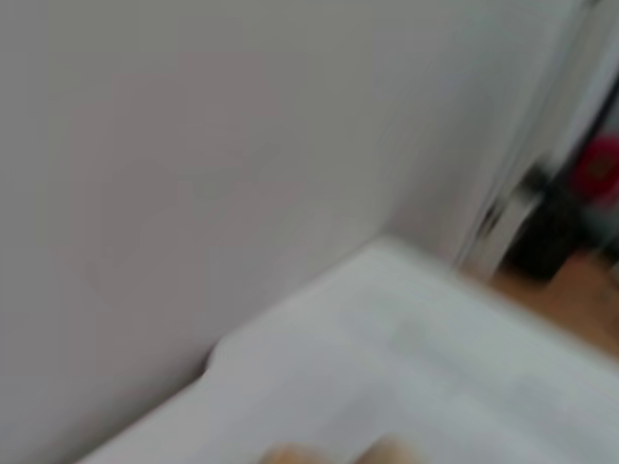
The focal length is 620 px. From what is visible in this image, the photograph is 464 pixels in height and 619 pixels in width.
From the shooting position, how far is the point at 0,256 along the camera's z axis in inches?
13.26

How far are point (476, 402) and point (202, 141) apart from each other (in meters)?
0.388

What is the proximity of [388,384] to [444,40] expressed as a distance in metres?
0.377

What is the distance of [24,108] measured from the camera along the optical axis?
11.96 inches

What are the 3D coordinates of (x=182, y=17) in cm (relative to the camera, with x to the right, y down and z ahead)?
(-7.4, -12.4, 35.9)

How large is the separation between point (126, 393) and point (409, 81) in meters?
0.425

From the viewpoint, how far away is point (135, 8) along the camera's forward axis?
33.0 cm

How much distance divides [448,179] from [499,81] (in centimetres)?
15.8

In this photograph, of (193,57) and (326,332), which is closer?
(193,57)

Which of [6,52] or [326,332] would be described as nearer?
[6,52]

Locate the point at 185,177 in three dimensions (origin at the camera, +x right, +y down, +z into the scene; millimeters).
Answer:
(-88, -39, 435)

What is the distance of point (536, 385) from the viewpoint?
670 millimetres

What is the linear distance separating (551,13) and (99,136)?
811 mm

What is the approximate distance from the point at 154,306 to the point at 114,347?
4.3 cm

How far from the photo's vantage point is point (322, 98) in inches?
21.31

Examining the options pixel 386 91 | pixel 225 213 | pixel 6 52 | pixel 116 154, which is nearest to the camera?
pixel 6 52

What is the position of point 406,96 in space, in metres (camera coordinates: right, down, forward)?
(0.107, -0.149, 0.685)

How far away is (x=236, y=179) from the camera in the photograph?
0.492 meters

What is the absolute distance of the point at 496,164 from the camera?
1144mm

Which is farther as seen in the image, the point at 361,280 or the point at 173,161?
the point at 361,280

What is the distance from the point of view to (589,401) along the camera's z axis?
67.0cm

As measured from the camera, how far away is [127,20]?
1.081 ft

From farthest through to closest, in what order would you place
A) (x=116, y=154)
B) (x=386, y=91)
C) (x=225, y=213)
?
(x=386, y=91)
(x=225, y=213)
(x=116, y=154)
